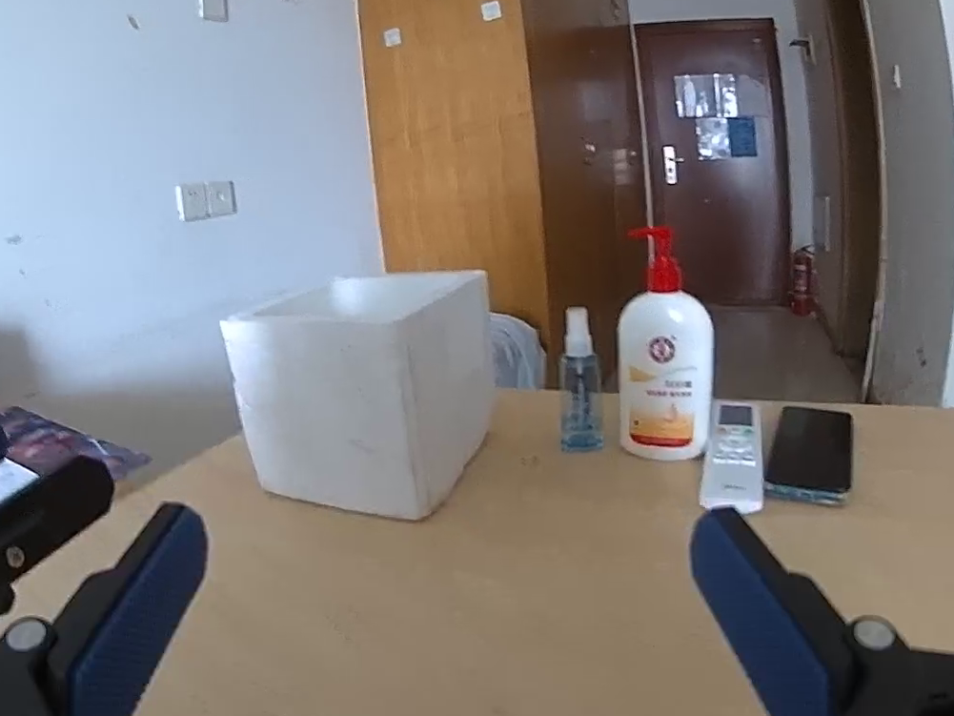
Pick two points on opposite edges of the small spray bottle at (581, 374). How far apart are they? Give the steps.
Physical size ≈ 13.1 cm
Edge pixels: (581, 307), (581, 451)
Apparent size = 451 − 307 = 144 px
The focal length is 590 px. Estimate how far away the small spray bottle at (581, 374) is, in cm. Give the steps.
Distance from the camera = focal length × physical size ÷ apparent size = 590 × 13.1 ÷ 144 = 53.7 cm
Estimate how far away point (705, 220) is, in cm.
379.2
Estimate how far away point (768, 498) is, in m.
0.397
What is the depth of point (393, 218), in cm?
199.8
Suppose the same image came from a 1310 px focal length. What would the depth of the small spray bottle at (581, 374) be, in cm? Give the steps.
Distance from the camera = focal length × physical size ÷ apparent size = 1310 × 13.1 ÷ 144 = 119.2 cm
